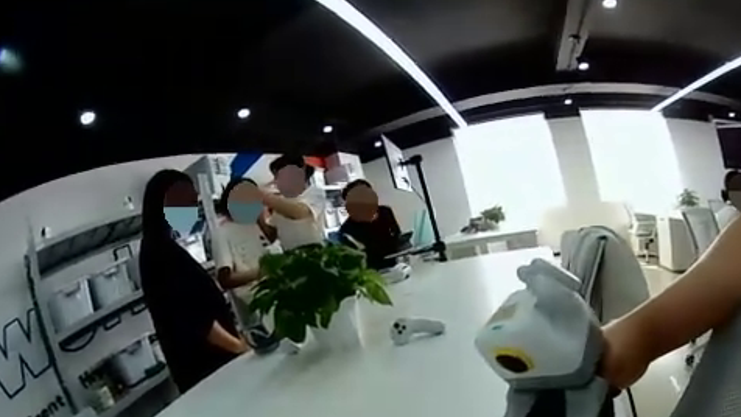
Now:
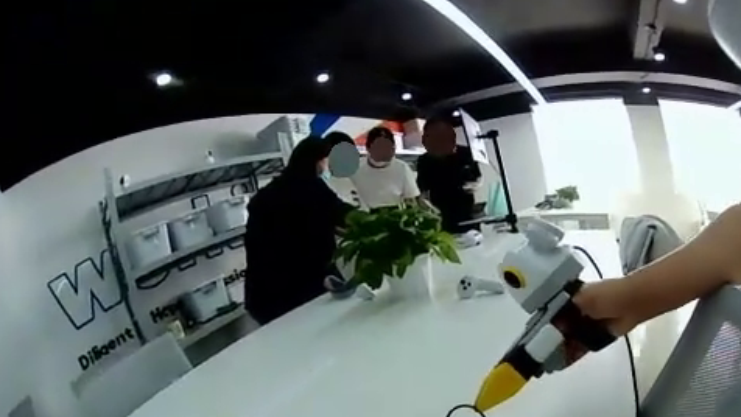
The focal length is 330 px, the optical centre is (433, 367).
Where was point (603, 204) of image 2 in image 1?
[529, 221]
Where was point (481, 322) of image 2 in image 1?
[426, 373]
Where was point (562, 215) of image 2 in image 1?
[490, 237]
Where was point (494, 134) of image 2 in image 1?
[417, 159]
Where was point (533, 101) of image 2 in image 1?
[454, 125]
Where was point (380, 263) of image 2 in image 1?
[301, 314]
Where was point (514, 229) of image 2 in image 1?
[443, 257]
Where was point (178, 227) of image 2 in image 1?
[99, 283]
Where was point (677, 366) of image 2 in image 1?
[694, 412]
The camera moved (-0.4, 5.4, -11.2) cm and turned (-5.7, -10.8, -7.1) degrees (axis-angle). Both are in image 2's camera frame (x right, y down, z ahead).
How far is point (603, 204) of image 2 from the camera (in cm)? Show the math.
Same point in image 1: (529, 221)
Lens distortion: too large to triangulate
Depth by eye ≈ 436.6 cm
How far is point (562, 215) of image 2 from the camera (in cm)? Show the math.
Same point in image 1: (490, 237)
Lens distortion: too large to triangulate
Depth by eye ≈ 324.1 cm
